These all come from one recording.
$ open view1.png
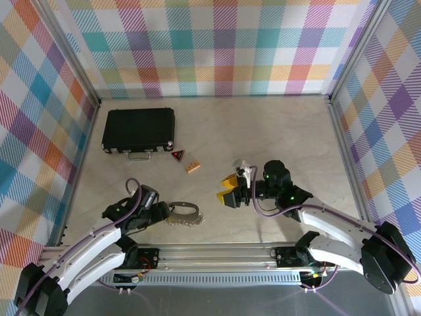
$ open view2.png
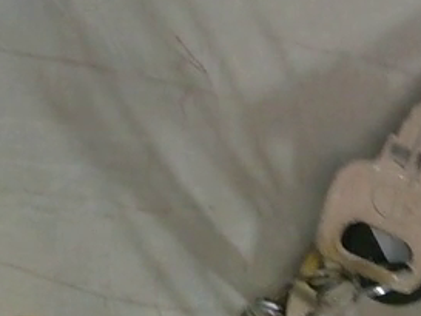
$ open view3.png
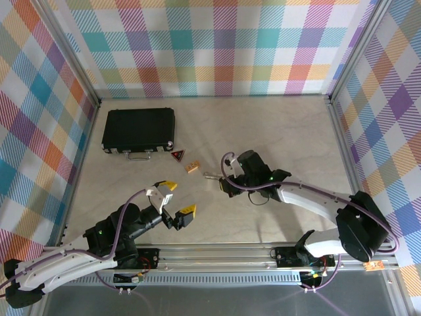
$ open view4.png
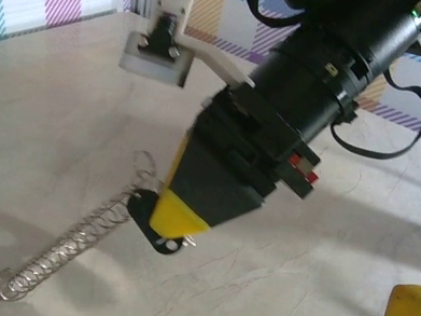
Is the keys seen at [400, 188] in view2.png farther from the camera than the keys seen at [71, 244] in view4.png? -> no
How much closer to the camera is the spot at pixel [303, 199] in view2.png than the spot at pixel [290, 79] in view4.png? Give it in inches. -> 5.1 inches
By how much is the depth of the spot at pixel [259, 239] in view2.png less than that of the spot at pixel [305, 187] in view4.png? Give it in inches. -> 4.6 inches
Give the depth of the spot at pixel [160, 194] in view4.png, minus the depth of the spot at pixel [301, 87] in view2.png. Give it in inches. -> 5.7 inches
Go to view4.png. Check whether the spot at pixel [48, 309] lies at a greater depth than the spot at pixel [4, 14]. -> no
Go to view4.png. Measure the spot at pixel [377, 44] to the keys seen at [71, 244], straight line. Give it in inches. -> 9.5 inches
